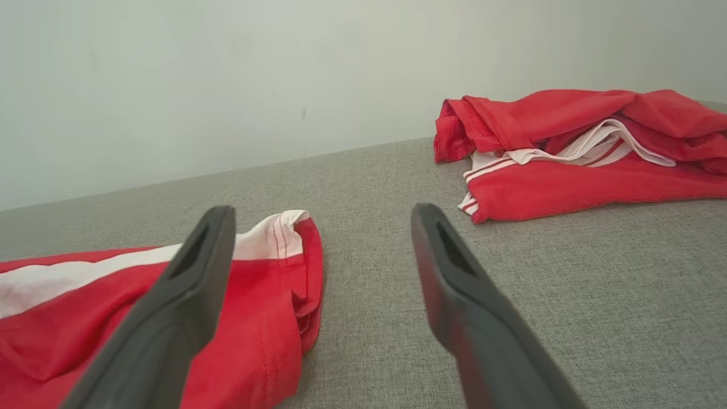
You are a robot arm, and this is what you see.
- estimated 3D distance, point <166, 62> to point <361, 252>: 0.428 m
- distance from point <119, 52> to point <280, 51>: 0.207 m
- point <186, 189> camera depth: 0.417 m
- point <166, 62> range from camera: 0.561 m
